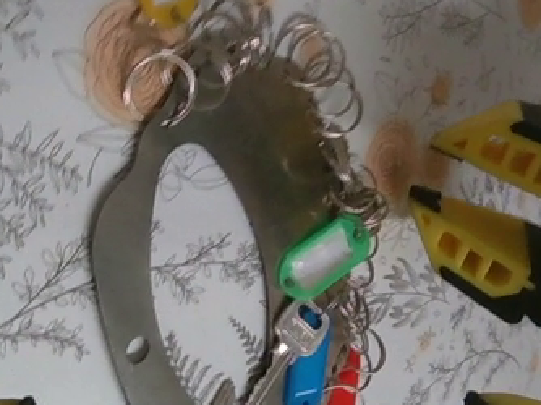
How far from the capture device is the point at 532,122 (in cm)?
25.5

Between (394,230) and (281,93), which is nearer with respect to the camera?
(281,93)

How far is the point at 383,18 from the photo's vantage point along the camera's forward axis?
0.280 m

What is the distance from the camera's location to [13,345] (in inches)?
6.91

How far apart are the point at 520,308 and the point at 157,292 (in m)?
0.152

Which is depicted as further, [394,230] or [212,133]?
[394,230]

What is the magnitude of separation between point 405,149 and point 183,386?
0.515ft

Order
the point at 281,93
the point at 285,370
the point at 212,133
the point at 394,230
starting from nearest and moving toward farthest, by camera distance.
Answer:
1. the point at 212,133
2. the point at 281,93
3. the point at 285,370
4. the point at 394,230

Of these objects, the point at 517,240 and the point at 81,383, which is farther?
the point at 517,240

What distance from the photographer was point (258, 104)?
231 mm

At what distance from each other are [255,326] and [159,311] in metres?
0.049

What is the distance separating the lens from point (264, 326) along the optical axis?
0.829 ft

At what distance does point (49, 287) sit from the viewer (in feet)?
0.594

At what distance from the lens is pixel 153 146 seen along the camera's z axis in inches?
7.88

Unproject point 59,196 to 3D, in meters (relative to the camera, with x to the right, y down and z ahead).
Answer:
(-0.061, -0.002, 0.179)

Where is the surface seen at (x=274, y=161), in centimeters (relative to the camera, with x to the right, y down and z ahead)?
(0.1, -1.6, 24.0)

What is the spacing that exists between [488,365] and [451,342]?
0.205 ft

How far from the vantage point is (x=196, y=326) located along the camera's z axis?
0.741 ft

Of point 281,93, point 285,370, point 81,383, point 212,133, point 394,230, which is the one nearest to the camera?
point 81,383

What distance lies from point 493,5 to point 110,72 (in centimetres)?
24.9

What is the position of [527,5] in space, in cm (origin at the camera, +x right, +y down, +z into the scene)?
(15.4, -11.8, 38.3)

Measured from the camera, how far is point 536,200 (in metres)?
0.436

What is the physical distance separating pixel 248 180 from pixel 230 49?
48 millimetres
